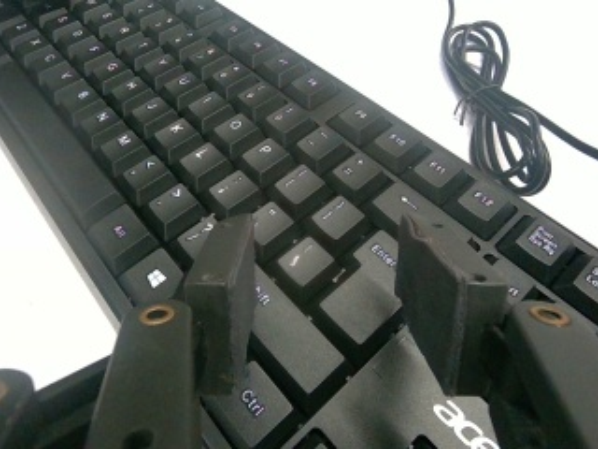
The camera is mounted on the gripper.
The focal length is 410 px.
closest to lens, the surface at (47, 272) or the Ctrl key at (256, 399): Ctrl key at (256, 399)
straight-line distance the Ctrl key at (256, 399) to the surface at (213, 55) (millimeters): 151
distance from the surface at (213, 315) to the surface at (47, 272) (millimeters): 108
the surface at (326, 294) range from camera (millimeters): 123
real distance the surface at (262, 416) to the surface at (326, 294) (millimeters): 38
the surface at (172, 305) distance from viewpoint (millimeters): 71
